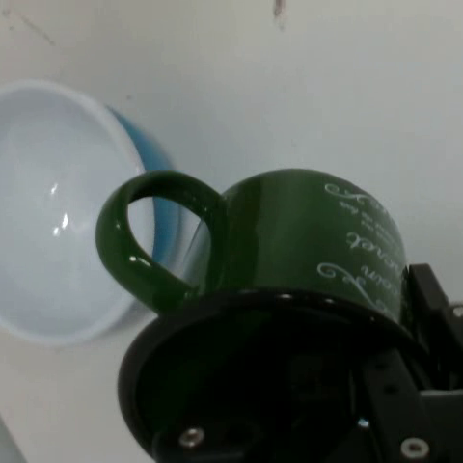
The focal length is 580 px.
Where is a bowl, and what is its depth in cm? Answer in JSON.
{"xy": [68, 151], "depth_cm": 36.4}
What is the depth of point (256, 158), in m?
0.35
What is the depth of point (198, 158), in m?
0.36
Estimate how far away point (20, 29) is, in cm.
39.0
